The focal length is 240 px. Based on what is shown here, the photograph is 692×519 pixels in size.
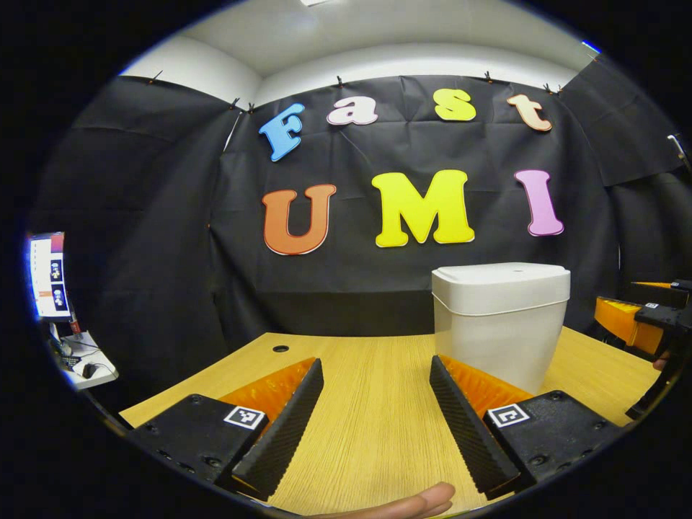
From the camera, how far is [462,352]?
0.236 meters

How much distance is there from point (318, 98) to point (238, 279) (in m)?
0.991

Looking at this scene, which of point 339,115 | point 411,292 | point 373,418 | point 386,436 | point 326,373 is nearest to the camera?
point 386,436

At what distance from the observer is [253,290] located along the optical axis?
2.688ft

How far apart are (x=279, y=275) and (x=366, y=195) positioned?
443 mm

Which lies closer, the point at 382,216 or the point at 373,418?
the point at 373,418

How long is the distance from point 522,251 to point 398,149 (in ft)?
2.091

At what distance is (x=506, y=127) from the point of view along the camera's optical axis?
657 mm

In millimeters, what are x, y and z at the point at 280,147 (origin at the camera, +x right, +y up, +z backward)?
(-298, 536, -850)

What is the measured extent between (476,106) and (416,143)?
1.395ft

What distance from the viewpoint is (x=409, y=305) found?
0.707 meters

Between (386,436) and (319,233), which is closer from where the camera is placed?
(386,436)

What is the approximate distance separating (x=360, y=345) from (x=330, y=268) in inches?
11.90

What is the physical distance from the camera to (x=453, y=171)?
2.351 feet

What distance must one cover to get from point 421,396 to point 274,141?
43.76 inches

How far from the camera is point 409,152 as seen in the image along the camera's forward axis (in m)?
0.751

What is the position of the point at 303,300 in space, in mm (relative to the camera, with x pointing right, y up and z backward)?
(-149, -162, -782)

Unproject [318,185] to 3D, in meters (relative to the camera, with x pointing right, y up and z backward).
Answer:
(-0.105, 0.306, -0.804)

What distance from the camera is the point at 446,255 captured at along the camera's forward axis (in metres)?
0.710

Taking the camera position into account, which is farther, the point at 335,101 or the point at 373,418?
the point at 335,101

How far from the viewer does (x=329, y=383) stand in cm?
42.9

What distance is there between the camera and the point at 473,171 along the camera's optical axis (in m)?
0.700

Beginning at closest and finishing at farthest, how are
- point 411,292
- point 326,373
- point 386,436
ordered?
point 386,436 < point 326,373 < point 411,292
